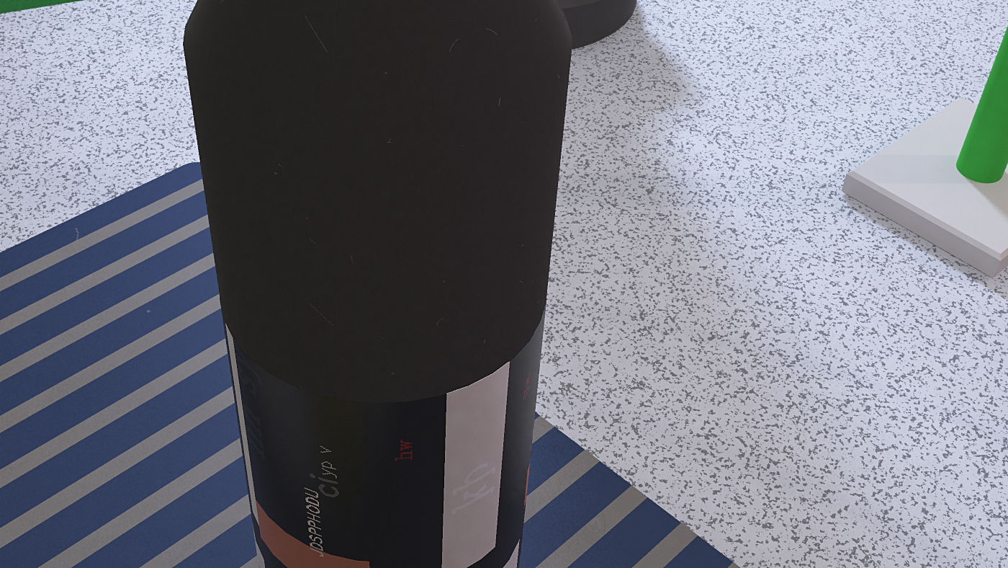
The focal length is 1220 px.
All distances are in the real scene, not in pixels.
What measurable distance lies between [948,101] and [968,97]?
0.047 feet

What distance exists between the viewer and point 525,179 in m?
0.27

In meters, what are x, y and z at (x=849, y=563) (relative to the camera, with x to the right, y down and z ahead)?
(0.130, 0.105, 0.457)

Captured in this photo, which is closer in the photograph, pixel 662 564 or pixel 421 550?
pixel 421 550

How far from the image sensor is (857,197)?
2.030 ft

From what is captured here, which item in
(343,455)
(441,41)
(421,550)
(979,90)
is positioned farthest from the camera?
(979,90)

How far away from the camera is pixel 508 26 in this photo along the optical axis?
252 mm

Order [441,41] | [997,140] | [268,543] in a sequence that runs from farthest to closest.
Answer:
1. [997,140]
2. [268,543]
3. [441,41]

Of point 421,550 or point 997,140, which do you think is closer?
point 421,550

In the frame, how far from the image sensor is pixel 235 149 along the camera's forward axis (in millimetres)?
259

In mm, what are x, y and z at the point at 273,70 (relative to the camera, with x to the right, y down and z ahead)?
(-47, -43, 245)

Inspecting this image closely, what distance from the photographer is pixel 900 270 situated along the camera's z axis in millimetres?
584

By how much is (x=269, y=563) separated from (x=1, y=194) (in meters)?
0.31

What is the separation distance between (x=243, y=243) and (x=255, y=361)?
4.0 cm

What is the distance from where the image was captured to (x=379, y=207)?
25.6 centimetres

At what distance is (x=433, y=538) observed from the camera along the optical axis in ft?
1.11

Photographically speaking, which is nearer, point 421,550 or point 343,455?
point 343,455

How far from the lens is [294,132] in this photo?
9.70 inches

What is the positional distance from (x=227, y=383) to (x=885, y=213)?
0.33 meters

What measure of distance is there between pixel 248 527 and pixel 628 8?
412 millimetres

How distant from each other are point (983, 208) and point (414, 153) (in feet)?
1.42

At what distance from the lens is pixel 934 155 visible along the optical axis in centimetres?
63.0

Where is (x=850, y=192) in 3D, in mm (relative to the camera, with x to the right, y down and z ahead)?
(177, -47, 621)
